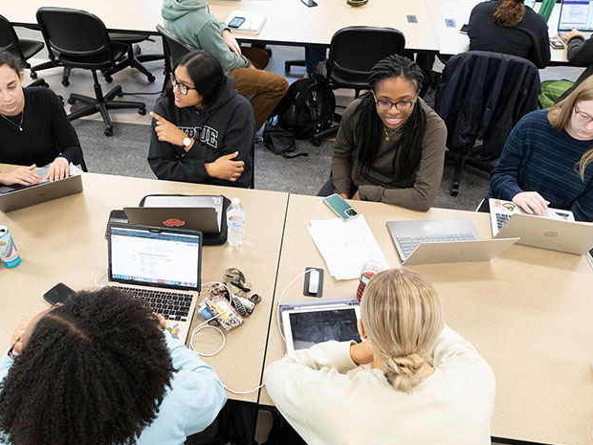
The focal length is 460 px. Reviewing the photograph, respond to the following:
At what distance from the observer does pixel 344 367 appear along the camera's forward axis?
1.28 metres

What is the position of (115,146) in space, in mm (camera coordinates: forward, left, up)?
(3387, 1353, 565)

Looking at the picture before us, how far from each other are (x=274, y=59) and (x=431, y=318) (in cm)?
390

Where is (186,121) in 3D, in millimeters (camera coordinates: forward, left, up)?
(2137, 516, 478)

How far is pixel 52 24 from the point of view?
2980 mm

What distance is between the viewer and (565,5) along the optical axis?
11.2 ft

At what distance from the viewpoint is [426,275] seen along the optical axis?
1.68 metres

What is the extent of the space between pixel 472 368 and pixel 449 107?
2.11m

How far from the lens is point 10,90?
6.44ft

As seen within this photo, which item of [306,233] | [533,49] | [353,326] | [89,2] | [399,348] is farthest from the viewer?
[89,2]

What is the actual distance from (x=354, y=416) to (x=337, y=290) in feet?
1.99

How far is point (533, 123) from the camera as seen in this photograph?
203 cm

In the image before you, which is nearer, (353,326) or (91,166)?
(353,326)

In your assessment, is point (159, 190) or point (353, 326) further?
point (159, 190)

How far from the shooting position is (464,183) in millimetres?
3288

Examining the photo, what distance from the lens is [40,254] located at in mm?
1679

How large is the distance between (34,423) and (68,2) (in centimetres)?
351

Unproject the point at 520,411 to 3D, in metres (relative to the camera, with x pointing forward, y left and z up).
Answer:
(1.30, -0.63, -0.53)

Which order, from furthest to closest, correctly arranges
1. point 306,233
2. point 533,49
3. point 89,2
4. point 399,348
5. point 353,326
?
point 89,2 → point 533,49 → point 306,233 → point 353,326 → point 399,348

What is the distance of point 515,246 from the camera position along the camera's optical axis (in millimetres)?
1806

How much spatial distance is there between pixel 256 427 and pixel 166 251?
0.86 meters

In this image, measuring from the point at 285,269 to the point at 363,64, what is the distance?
196 centimetres

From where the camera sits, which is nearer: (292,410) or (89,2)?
(292,410)
